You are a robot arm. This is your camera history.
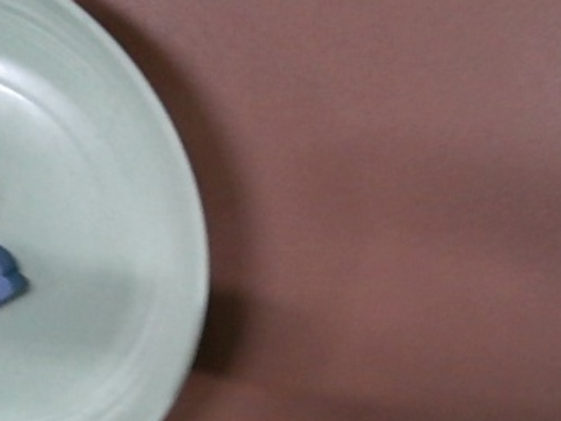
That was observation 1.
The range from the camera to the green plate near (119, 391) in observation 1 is 23 centimetres.
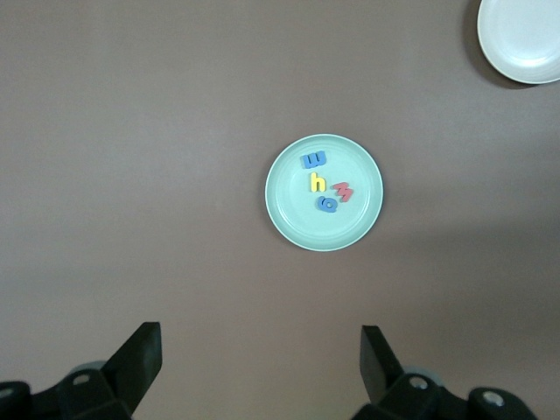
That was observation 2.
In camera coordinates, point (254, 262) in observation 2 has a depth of 62 centimetres.
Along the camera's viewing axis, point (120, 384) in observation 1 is 23 centimetres out.
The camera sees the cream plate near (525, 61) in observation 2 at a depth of 55 centimetres.
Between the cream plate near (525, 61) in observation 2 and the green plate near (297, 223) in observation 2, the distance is 46 centimetres.
